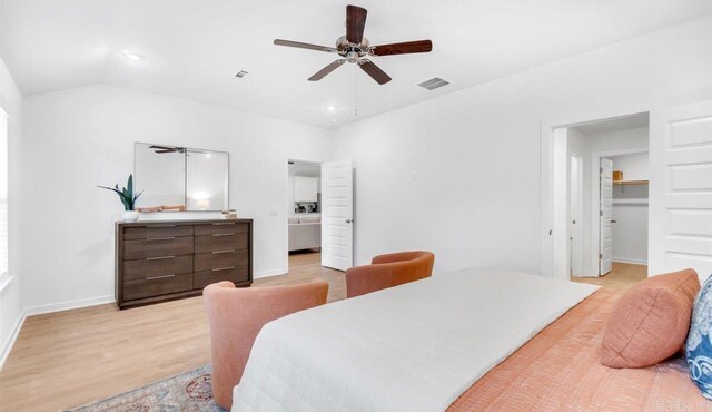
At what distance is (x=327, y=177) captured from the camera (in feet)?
19.3

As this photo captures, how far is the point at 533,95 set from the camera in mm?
3412

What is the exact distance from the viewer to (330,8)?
2369 mm

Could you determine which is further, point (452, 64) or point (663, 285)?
point (452, 64)

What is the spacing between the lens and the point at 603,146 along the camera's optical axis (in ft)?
17.4

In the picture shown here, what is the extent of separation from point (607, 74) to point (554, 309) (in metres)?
2.54

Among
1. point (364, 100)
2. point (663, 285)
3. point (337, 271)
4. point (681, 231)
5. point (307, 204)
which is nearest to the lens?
point (663, 285)

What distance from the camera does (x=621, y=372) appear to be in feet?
3.43

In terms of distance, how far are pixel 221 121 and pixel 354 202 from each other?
2469mm

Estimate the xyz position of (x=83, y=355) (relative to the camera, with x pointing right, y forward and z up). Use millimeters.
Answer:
(-2153, 2500, -1184)

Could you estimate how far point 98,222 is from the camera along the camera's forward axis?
149 inches

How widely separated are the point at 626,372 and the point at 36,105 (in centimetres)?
525

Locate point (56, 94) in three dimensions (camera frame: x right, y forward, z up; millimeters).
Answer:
(-3370, 3551, 1257)

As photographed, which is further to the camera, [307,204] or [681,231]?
[307,204]

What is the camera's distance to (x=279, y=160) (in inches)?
211

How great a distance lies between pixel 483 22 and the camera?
254 cm

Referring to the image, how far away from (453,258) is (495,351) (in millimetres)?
3088

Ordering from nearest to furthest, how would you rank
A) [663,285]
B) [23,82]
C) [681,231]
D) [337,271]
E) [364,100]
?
[663,285] → [681,231] → [23,82] → [364,100] → [337,271]

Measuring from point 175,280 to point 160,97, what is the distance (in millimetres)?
2409

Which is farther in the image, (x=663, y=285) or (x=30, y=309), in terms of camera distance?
(x=30, y=309)

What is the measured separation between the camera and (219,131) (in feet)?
15.6

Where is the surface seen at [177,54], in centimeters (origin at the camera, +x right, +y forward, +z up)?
(-174, 307, 148)

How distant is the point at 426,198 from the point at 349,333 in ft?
11.1
